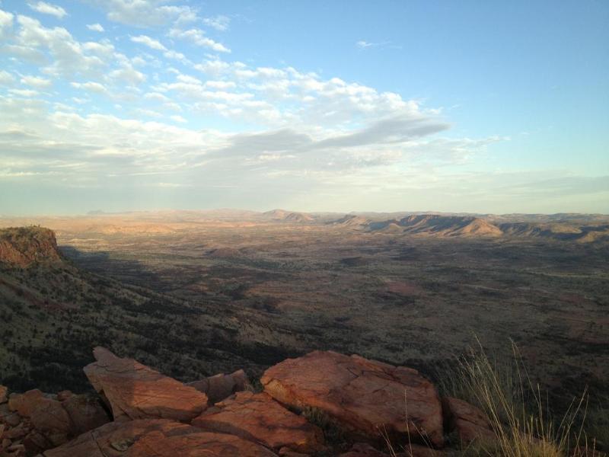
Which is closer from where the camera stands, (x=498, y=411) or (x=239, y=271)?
(x=498, y=411)

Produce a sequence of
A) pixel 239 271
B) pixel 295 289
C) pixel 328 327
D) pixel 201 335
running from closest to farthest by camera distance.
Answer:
pixel 201 335
pixel 328 327
pixel 295 289
pixel 239 271

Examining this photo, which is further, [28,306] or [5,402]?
[28,306]

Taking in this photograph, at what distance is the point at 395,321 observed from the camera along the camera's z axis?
35156 mm

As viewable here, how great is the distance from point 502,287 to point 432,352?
30.5m

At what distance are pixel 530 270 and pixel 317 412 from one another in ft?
230

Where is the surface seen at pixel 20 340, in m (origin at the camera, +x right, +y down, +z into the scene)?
(-13.57, 5.32, 16.75)

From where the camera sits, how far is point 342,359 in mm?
8570

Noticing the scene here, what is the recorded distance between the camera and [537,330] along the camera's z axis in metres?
31.4

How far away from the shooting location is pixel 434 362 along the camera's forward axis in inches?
957

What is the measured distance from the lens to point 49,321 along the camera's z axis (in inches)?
787

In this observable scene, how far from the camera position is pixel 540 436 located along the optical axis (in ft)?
21.0

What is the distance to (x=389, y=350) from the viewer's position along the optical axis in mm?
26578

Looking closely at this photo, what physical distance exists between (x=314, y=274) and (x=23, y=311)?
151 ft

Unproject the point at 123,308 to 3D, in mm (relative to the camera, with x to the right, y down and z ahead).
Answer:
(-13738, 6102, 26672)

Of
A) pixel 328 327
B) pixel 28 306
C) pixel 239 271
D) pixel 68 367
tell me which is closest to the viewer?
pixel 68 367

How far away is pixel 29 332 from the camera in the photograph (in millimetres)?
17875

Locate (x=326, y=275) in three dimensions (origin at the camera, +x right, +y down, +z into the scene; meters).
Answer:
(3.90, 8.13, 60.94)

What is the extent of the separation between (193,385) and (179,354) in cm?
1357

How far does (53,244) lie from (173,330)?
14738 millimetres

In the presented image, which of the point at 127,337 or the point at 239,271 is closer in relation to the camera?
the point at 127,337

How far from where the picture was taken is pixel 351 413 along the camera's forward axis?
644cm

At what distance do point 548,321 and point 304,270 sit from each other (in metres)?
39.2
